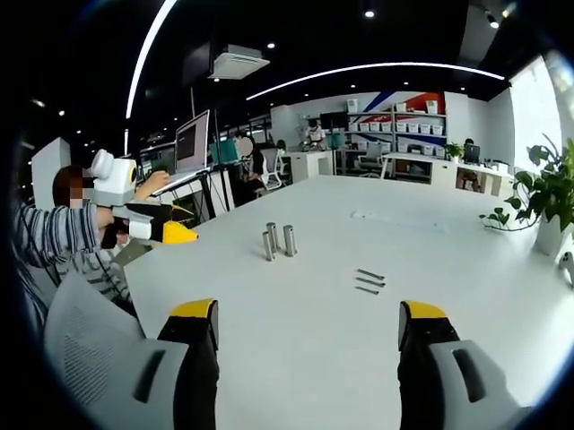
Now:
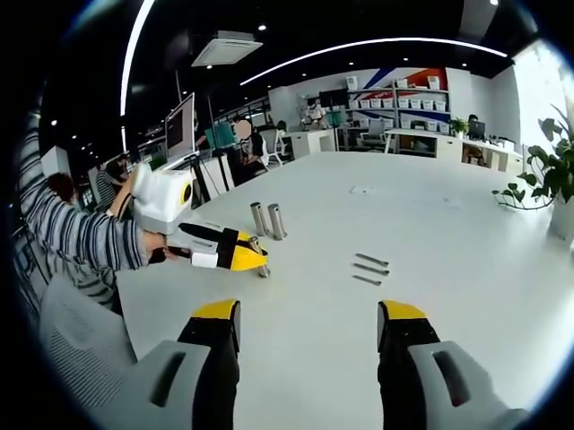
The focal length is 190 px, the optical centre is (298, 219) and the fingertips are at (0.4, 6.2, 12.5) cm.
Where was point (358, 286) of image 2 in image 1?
[359, 296]
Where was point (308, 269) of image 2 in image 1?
[317, 281]
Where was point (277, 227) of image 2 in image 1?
[290, 245]
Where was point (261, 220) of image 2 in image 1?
[275, 239]
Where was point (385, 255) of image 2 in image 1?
[381, 271]
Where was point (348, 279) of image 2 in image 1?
[351, 290]
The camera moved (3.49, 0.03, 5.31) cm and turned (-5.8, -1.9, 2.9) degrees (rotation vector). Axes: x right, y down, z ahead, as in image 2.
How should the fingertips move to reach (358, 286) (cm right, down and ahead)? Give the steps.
Match in image 1: (359, 296)
Lens distortion: too large to triangulate
Estimated depth ≈ 22.4 cm
Right of the camera ≈ 7.6 cm
Down from the camera ≈ 8.6 cm
From the fingertips = (right, down, depth) - fingertips = (7.6, 8.6, 22.4) - (0.4, 6.2, 12.5) = (7.2, 2.4, 9.9) cm
If I closed now, would that point be between the fingertips? no
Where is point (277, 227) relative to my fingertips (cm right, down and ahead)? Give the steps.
Match in image 1: (290, 245)
Lens distortion: small
Without the rotation = (290, 245) rotated by (5.8, 1.9, -2.9) degrees = (297, 226)
Shift in x = 297 - 277 = 20 px
Pixels from centre = 297 - 298 = -1 px
Depth = (focal length × move right - pixels from centre × move ahead) / shift = (190 × 3.49 - (-1) × 5.31) / 20 = (663.1 - (-5.31)) / 20 = 668.41 / 20 = 33.4 cm
Right of the camera = (x - centre x) × depth / focal length = (277 - 298) × 33.4 / 190 = -3.7 cm
Down from the camera = (y - centre y) × depth / focal length = (227 - 219) × 33.4 / 190 = 1.4 cm
From the fingertips = (right, down, depth) - fingertips = (-3.7, 1.4, 33.4) - (0.4, 6.2, 12.5) = (-4.1, -4.8, 20.9) cm
If I closed now, would that point be between the fingertips? no
